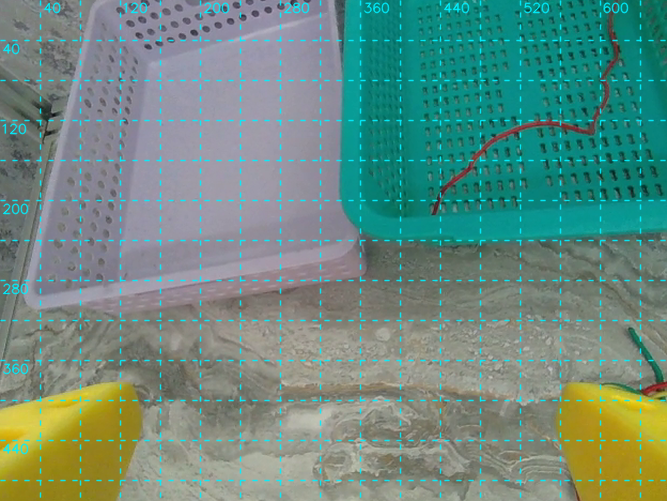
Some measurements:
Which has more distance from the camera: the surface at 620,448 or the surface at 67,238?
the surface at 67,238
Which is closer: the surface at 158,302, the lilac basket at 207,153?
the surface at 158,302
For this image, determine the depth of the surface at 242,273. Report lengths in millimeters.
270 millimeters
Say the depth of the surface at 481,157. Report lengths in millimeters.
343 millimeters
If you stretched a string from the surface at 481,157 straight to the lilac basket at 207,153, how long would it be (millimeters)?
263 millimeters
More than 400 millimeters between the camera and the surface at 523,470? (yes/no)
no
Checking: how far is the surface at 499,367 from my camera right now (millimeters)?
284 millimeters
